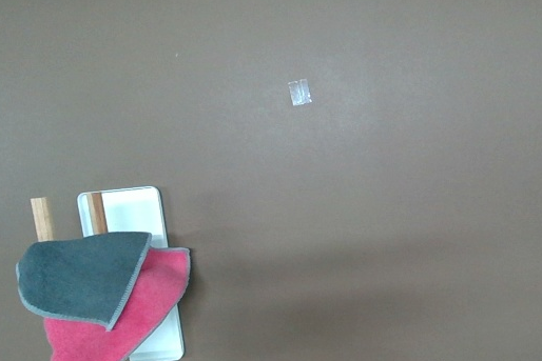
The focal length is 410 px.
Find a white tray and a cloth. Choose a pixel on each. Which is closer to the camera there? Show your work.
White tray: pixel (133, 208), depth ≈ 53.3 cm
Cloth: pixel (79, 279), depth ≈ 41.8 cm
Comparison: 41.8 < 53.3
Answer: cloth
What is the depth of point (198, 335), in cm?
56.2
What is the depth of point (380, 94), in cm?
51.9
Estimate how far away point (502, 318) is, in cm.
55.9
